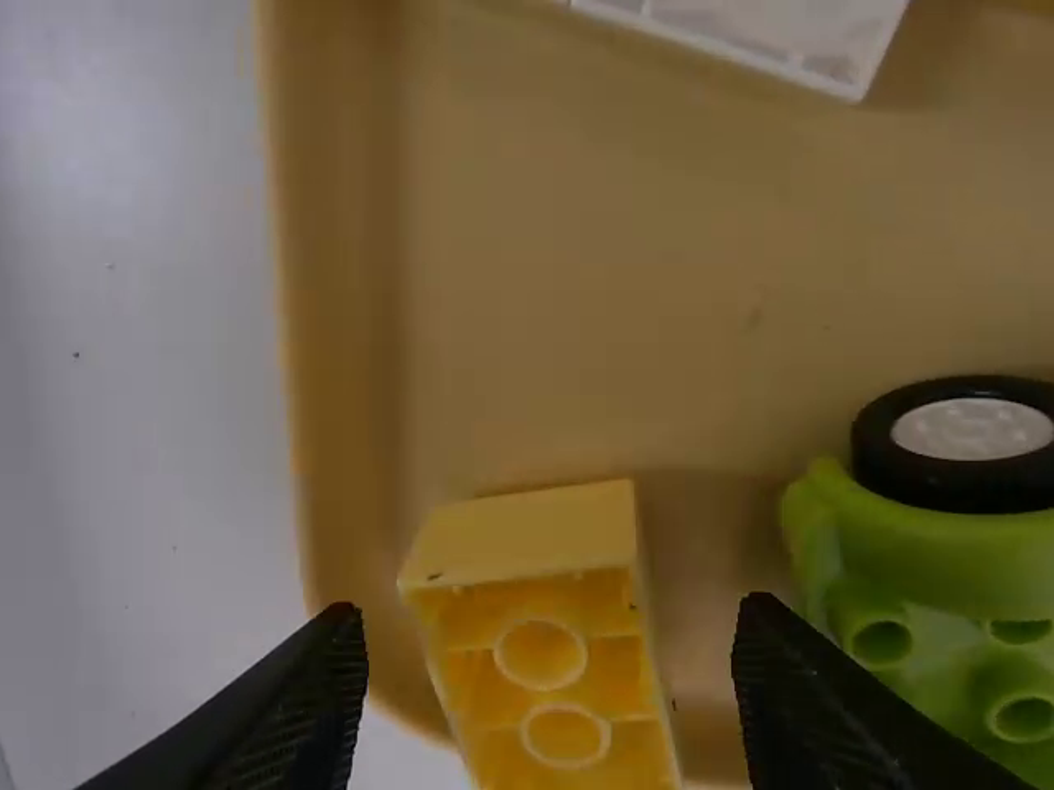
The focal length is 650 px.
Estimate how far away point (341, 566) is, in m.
0.109
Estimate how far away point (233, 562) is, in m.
0.119
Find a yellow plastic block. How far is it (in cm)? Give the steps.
Position in the image: (524, 591)
Opposite edges: (429, 667), (650, 632)
Apparent size = √((650 − 429)² + (667 − 632)²) = 224 px
True size ≈ 3.3 cm
Distance = focal length × true size ÷ apparent size = 650 × 3.3 ÷ 224 = 9.6 cm
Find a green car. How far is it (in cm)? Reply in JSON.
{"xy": [919, 547], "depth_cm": 7.6}
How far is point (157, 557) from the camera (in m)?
0.120
